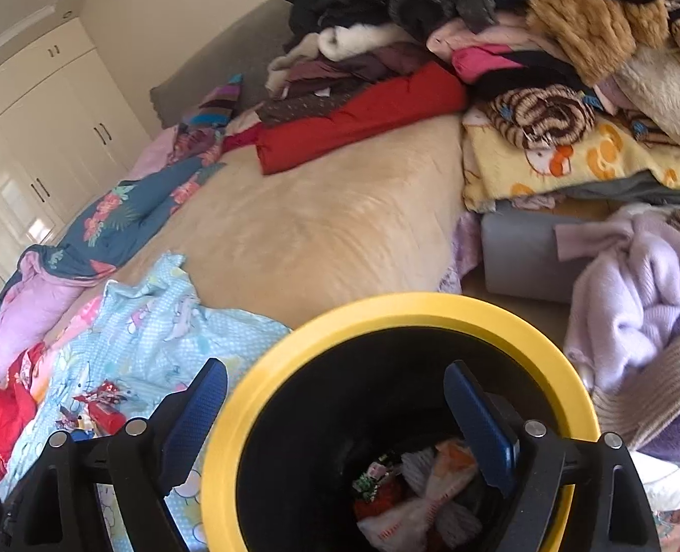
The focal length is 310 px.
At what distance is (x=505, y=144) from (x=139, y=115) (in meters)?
3.168

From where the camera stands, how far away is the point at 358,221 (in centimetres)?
41.7

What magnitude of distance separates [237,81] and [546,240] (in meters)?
1.527

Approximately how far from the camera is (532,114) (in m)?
0.404

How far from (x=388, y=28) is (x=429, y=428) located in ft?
2.605

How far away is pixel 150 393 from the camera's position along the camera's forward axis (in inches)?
11.70

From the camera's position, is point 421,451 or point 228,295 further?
point 228,295

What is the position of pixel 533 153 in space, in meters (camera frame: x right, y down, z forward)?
(0.357, -0.227, 0.455)

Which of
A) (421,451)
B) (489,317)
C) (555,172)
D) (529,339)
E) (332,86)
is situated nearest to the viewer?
(529,339)

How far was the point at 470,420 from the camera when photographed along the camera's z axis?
85 mm

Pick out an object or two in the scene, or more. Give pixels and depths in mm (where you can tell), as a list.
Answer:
- beige cover (307,233): 428 mm
- dark green wrapper (370,479): 317 mm
- lilac sweater (649,285)
- red tube (108,417): 282 mm

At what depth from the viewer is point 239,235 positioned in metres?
0.530

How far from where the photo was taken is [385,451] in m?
0.330

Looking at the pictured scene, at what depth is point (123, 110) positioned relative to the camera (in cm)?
212.7

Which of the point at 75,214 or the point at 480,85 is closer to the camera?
the point at 480,85

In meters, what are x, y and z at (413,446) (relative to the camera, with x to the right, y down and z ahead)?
(0.088, 0.201, 0.317)

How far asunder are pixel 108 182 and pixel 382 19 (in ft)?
9.220

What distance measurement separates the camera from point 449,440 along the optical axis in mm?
295
